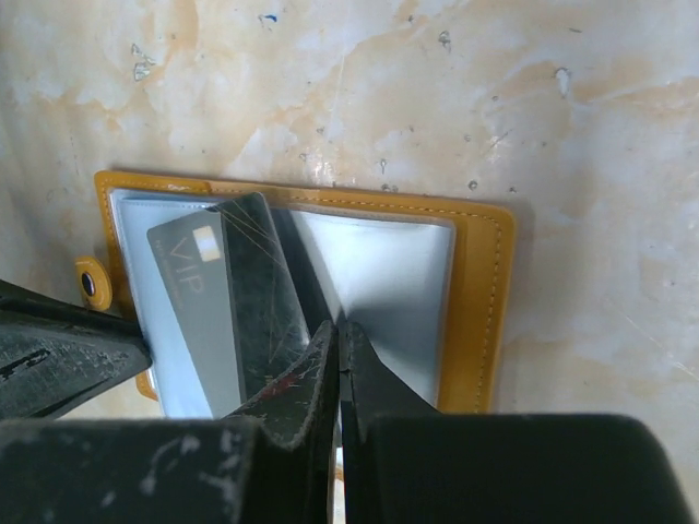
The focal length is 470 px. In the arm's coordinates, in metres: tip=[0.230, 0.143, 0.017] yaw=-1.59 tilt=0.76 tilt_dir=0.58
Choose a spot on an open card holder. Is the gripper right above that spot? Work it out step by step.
Open card holder: at (482, 295)
Spot straight below the gripper: (353, 322)
Gap right in the image ≈ 0.042 m
Gap up in the image ≈ 0.018 m
Image right, in the arm's axes = (cos(yaw), sin(yaw)) = (cos(-1.59), sin(-1.59)) = (-0.019, -1.000)
Image up, in the arm's axes = (-sin(yaw), cos(yaw)) = (1.000, -0.019)
Move = gap right × image right + gap up × image up = 0.042 × (-0.019, -1.000) + 0.018 × (1.000, -0.019) = (0.017, -0.042) m
New position = tip + move = (0.230, 0.143) + (0.017, -0.042) = (0.247, 0.101) m
Distance to move = √(0.017² + (-0.042)²) = 0.045 m
Lined up (within 0.02 m)? 0.045 ≥ 0.02, so no
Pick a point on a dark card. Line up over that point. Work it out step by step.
Dark card: at (209, 295)
Spot straight below the gripper: (353, 322)
Gap right in the image ≈ -0.045 m
Gap up in the image ≈ 0.007 m
Image right, in the arm's axes = (cos(yaw), sin(yaw)) = (cos(-1.59), sin(-1.59)) = (-0.019, -1.000)
Image up, in the arm's axes = (-sin(yaw), cos(yaw)) = (1.000, -0.019)
Move = gap right × image right + gap up × image up = -0.045 × (-0.019, -1.000) + 0.007 × (1.000, -0.019) = (0.008, 0.045) m
New position = tip + move = (0.230, 0.143) + (0.008, 0.045) = (0.238, 0.188) m
Distance to move = √(0.008² + 0.045²) = 0.046 m
Lined up before the move (within 0.02 m)? 0.046 ≥ 0.02, so no
